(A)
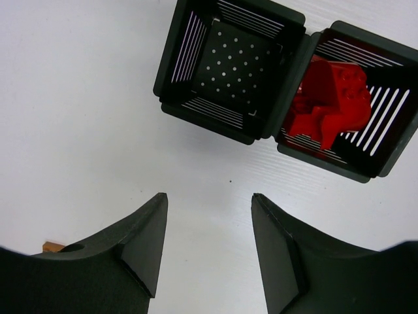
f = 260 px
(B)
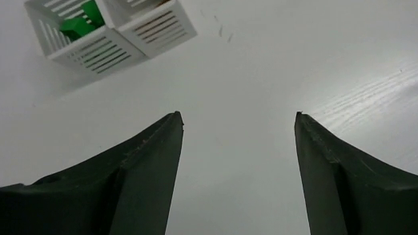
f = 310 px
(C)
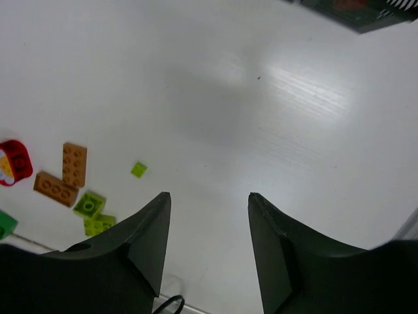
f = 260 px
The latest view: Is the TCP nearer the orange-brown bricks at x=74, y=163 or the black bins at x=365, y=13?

the black bins

